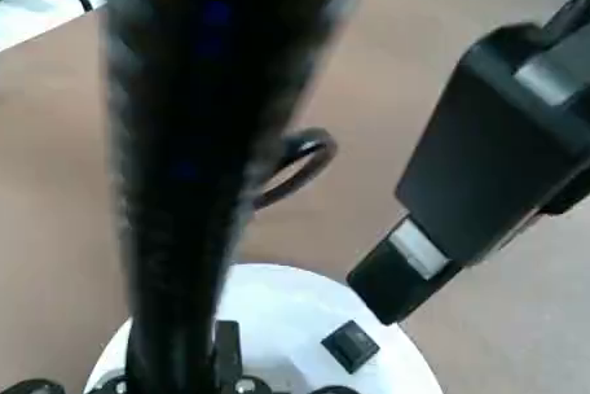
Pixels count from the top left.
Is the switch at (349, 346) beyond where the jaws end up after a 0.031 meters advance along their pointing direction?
Yes
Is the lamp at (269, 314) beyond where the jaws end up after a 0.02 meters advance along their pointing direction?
Yes
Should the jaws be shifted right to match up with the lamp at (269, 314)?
Yes
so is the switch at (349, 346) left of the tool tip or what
No
